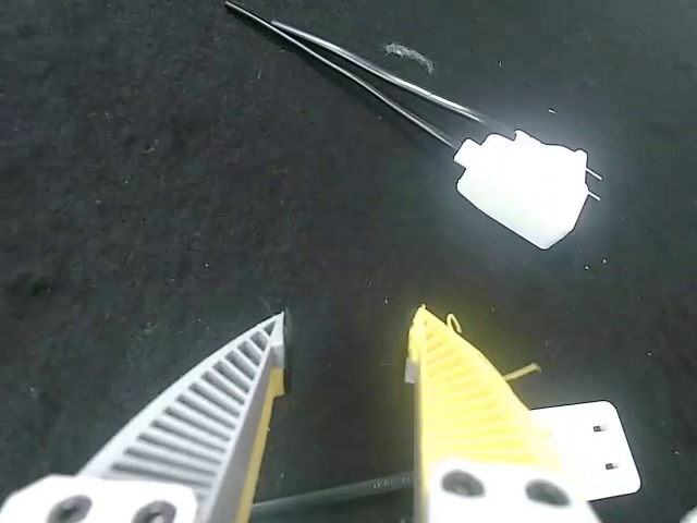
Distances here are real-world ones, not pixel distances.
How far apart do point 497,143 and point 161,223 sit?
0.141 metres

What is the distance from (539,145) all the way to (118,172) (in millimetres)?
174

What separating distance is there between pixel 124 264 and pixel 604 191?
0.213 metres

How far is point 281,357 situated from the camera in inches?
4.72

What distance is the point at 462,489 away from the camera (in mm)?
75

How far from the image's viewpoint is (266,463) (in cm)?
15.7

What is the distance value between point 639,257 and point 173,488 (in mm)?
223

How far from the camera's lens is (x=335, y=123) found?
21.8 cm

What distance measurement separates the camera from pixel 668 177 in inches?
9.77

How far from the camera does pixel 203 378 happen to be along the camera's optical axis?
102mm

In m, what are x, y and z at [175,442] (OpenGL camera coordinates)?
(-0.027, -0.032, -0.085)

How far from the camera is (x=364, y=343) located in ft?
0.589

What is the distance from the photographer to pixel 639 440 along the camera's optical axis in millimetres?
187

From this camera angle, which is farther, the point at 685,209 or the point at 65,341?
the point at 685,209

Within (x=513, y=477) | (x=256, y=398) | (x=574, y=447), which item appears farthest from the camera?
(x=574, y=447)

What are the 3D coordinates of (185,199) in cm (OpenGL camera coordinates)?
(-5.7, 2.1, -18.8)

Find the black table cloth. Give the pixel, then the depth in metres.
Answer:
(132, 162), 0.190 metres

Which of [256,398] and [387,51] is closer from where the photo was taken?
[256,398]
